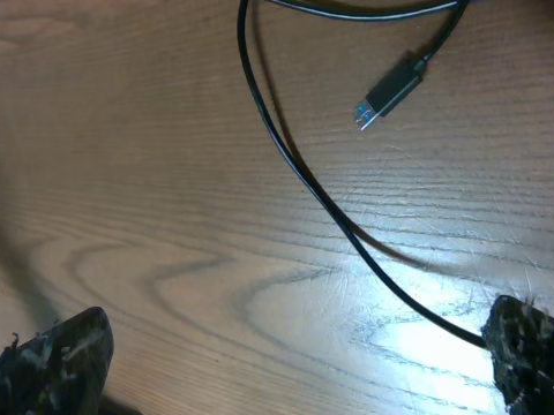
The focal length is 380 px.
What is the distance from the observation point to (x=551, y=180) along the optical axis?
0.170 metres

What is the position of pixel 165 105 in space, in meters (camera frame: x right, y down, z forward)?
(-0.080, -0.073, 0.271)

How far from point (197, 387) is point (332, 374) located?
141mm

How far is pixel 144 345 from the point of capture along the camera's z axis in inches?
14.15

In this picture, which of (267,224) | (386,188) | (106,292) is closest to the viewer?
(386,188)

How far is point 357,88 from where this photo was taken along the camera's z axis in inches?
7.97

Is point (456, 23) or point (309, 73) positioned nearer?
point (456, 23)

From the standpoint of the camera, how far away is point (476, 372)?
21.1cm

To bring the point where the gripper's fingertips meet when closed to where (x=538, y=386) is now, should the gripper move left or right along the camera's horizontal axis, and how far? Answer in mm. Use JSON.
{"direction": "right", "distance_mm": 54}

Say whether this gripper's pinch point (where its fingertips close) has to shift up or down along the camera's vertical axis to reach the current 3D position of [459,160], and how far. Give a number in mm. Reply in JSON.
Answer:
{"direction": "up", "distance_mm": 58}

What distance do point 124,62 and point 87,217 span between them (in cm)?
15.0

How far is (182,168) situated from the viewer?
0.278 metres

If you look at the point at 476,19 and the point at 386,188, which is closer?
the point at 476,19

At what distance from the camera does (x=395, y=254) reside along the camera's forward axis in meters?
0.217

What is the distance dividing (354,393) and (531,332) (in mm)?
207

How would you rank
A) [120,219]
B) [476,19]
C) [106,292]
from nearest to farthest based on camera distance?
[476,19], [120,219], [106,292]

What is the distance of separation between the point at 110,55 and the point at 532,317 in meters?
0.308

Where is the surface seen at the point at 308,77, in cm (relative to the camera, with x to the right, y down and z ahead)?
(1.8, -7.5, 21.4)

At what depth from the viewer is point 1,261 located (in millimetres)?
457

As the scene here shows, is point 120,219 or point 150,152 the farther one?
point 120,219

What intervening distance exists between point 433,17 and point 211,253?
0.209 metres

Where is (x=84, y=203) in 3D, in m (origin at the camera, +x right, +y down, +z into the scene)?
(-0.176, -0.004, 0.347)

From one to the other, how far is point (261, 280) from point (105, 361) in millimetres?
179

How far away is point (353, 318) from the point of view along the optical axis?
0.791 feet

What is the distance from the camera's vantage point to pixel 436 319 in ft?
0.703

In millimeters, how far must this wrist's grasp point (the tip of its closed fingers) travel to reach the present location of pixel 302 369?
197

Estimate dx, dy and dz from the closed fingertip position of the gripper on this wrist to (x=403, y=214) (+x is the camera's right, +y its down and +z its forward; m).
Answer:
(0.068, -0.030, 0.113)
